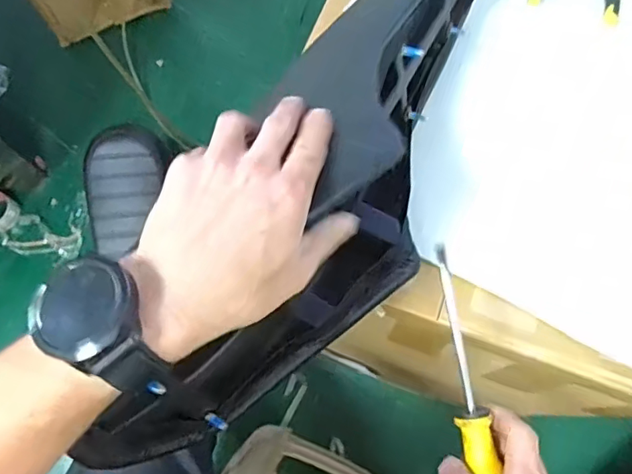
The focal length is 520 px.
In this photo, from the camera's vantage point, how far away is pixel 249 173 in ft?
0.908

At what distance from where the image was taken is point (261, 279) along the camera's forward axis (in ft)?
0.875

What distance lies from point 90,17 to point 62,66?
153 mm

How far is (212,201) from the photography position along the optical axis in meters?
0.269

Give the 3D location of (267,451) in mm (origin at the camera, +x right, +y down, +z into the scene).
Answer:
(-76, 330, 818)

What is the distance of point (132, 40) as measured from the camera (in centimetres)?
131.6

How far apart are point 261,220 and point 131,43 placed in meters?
1.244

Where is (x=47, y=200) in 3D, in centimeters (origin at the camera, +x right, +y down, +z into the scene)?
(-64.7, -8.9, 124.0)

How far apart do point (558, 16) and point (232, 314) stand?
515 millimetres

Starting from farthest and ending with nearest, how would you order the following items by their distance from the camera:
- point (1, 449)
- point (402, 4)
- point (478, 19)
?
point (478, 19) > point (402, 4) > point (1, 449)

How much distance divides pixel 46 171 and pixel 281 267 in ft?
3.783

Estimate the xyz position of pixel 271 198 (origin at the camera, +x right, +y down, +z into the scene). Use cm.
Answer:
(-2.4, -2.1, 27.4)

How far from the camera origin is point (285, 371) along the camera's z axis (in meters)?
0.441

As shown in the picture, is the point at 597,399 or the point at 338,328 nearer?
the point at 338,328

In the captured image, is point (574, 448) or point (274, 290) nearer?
point (274, 290)

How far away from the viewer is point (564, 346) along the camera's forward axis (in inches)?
18.15

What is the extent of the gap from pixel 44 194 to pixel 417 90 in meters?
1.043

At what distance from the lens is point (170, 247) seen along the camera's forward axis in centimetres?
25.8

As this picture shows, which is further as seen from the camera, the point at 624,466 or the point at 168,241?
the point at 624,466

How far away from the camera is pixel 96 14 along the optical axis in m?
1.296

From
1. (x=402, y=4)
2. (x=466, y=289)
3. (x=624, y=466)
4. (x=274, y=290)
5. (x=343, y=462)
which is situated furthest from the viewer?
(x=624, y=466)

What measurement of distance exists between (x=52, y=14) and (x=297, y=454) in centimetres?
116.6

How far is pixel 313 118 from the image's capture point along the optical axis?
329mm
